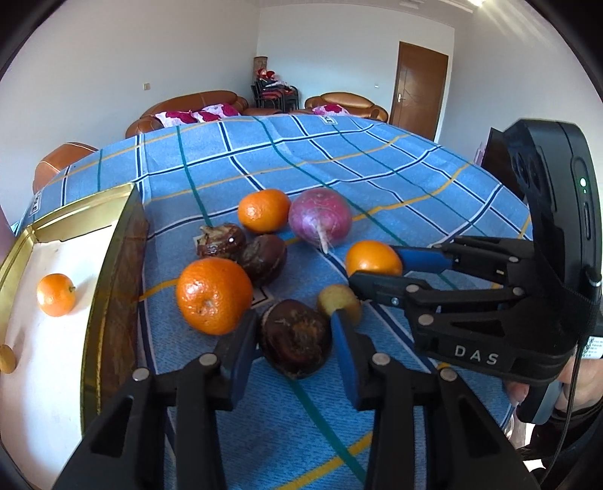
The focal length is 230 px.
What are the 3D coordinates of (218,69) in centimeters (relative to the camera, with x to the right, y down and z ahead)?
(-116.2, -287.3, 248.6)

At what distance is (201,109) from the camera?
7.518 ft

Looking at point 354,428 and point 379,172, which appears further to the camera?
point 379,172

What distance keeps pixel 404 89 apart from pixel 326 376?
447.1 centimetres

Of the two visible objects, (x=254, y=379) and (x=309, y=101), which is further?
(x=309, y=101)

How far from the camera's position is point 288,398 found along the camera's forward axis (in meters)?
0.107

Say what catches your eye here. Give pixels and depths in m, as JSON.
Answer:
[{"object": "gold tin", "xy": [113, 264], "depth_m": 0.115}, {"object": "big dimpled mandarin", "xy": [214, 296], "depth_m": 0.113}, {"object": "purple radish", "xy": [320, 221], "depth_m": 0.169}]

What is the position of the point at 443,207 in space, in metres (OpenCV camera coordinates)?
(0.215, -0.072, 0.279)

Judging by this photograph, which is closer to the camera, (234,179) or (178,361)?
(178,361)

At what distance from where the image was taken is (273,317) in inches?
4.07

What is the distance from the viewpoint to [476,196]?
0.940 ft

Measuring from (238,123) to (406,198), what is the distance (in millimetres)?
314

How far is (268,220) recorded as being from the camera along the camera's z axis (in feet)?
0.614

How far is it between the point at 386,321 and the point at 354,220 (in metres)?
0.121

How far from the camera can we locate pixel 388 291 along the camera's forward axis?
0.123m

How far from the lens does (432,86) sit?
2.603m

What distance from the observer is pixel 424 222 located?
246 mm

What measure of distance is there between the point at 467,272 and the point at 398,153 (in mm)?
343
